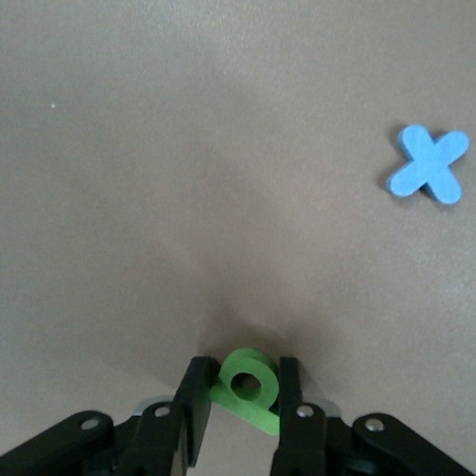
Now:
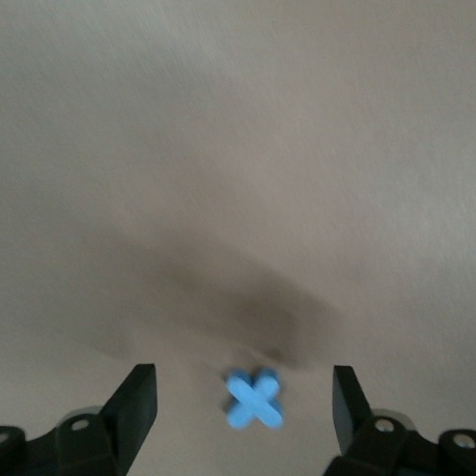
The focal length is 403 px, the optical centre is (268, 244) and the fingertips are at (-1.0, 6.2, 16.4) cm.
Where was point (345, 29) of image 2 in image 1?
out of view
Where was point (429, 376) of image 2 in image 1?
out of view
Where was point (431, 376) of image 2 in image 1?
out of view
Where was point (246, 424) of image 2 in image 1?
[411, 189]
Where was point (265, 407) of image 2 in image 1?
[443, 170]
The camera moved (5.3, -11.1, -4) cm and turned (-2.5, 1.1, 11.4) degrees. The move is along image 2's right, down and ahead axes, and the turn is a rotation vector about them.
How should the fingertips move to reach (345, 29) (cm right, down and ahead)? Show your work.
In image 1: out of view, so can't triangulate
Depth ≈ 15.1 cm
Right of the camera = (x - centre x) × depth / focal length = (345 - 268) × 15.1 / 403 = 2.9 cm
Down from the camera = (y - centre y) × depth / focal length = (29 - 244) × 15.1 / 403 = -8.1 cm
Offset = (right, down, depth) - fingertips = (2.9, -8.1, 15.1) - (-1.0, 6.2, 16.4) = (3.9, -14.3, -1.3) cm
If I closed now, would that point be between the fingertips? no
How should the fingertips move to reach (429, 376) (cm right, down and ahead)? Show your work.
In image 1: out of view, so can't triangulate
Depth ≈ 17.9 cm
Right of the camera = (x - centre x) × depth / focal length = (429 - 268) × 17.9 / 403 = 7.2 cm
Down from the camera = (y - centre y) × depth / focal length = (376 - 244) × 17.9 / 403 = 5.9 cm
Offset = (right, down, depth) - fingertips = (7.2, 5.9, 17.9) - (-1.0, 6.2, 16.4) = (8.2, -0.3, 1.5) cm
If I closed now, would that point be between the fingertips? no
